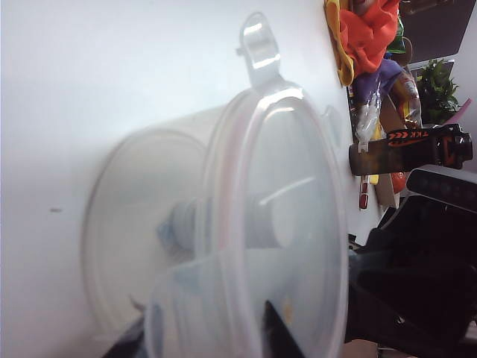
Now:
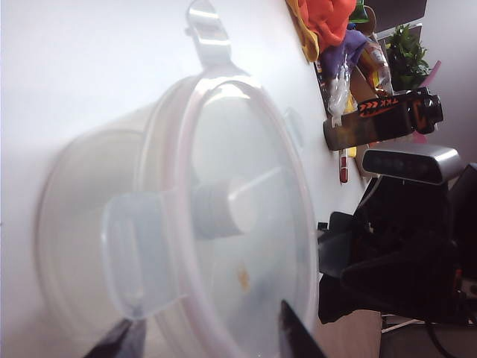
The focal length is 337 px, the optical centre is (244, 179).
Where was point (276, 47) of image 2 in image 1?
[314, 67]
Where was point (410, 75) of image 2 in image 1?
[438, 110]
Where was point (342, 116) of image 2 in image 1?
[369, 143]
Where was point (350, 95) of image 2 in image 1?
[379, 122]
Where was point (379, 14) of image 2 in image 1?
[416, 46]
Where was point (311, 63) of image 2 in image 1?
[344, 86]
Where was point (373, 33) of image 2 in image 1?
[407, 65]
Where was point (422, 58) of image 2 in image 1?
[453, 94]
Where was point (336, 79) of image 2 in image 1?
[367, 105]
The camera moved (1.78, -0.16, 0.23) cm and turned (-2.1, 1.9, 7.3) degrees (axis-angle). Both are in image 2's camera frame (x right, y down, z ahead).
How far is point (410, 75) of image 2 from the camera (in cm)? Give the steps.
In image 1: (438, 110)
Lens distortion: small
Corrected for the turn = (438, 110) rotated by (2.1, -1.9, -7.3) degrees = (414, 75)
Disparity in x = 414 - 410 = 4 px, too small to triangulate
Depth by eye ≈ 136.4 cm
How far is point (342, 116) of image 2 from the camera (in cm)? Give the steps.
In image 1: (369, 143)
Lens distortion: small
Corrected for the turn = (369, 143) rotated by (2.1, -1.9, -7.3) degrees = (351, 116)
Disparity in x = 351 - 342 = 9 px, too small to triangulate
Depth by eye ≈ 70.3 cm
